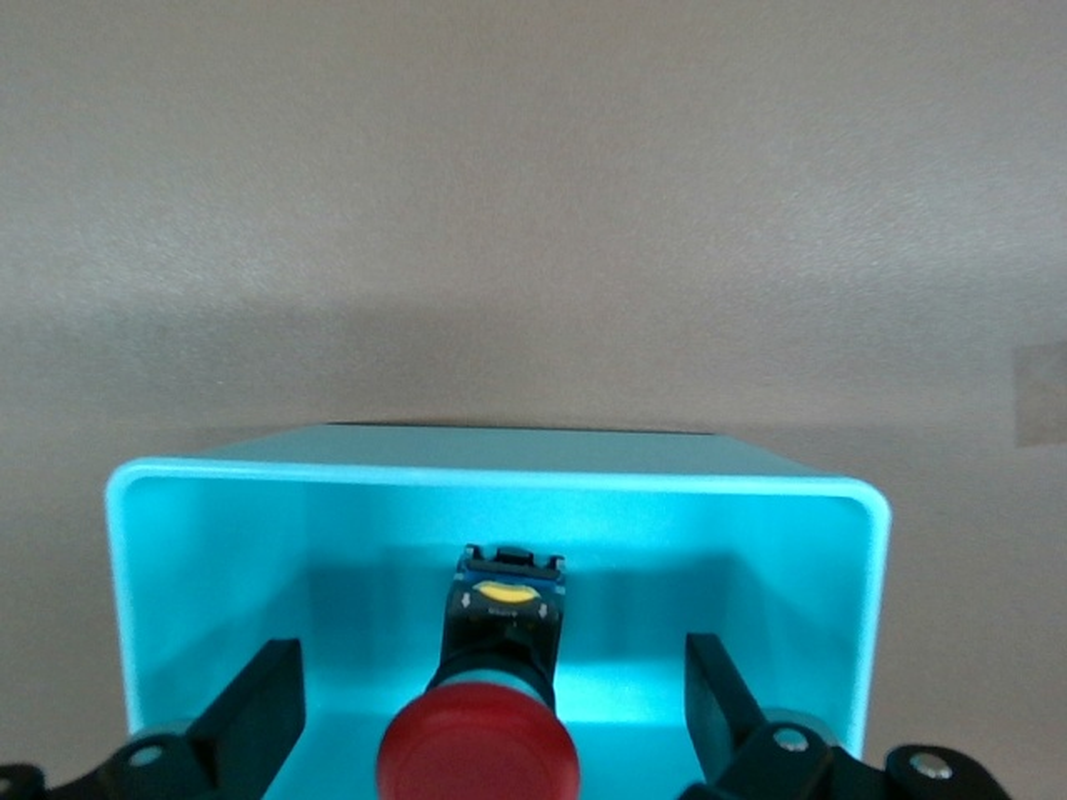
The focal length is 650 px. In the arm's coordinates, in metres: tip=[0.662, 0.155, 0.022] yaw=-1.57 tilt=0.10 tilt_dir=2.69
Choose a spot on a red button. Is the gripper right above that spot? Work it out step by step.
Red button: at (480, 759)
Spot straight below the gripper: (508, 597)
Offset right in the picture: about 0.002 m
Offset up in the picture: about 0.010 m (measured in the arm's xy plane; from this camera angle, the point appears below the landing spot)
Picture right, in the arm's axes = (cos(yaw), sin(yaw)) = (cos(-1.57), sin(-1.57)) = (0.001, -1.000)
Picture up, in the arm's axes = (-sin(yaw), cos(yaw)) = (1.000, 0.001)
Move = offset right * picture right + offset up * picture up = 0.002 * (0.001, -1.000) + 0.010 * (1.000, 0.001) = (0.010, -0.002) m
Goal = tip + move = (0.662, 0.155) + (0.010, -0.002) = (0.672, 0.153) m
Distance to move = sqrt(0.010^2 + (-0.002)^2) = 0.010 m
Lined up (within 0.02 m)? 0.010 < 0.02, so yes
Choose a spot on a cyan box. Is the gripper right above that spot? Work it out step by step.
Cyan box: at (500, 480)
Spot straight below the gripper: (508, 597)
Offset right in the picture: about 0.006 m
Offset up in the picture: about 0.057 m
Picture right, in the arm's axes = (cos(yaw), sin(yaw)) = (cos(-1.57), sin(-1.57)) = (0.001, -1.000)
Picture up, in the arm's axes = (-sin(yaw), cos(yaw)) = (1.000, 0.001)
Move = offset right * picture right + offset up * picture up = 0.006 * (0.001, -1.000) + 0.057 * (1.000, 0.001) = (0.057, -0.006) m
Goal = tip + move = (0.662, 0.155) + (0.057, -0.006) = (0.719, 0.149) m
Distance to move = sqrt(0.057^2 + (-0.006)^2) = 0.057 m
Lined up (within 0.02 m)? 0.057 >= 0.02, so no
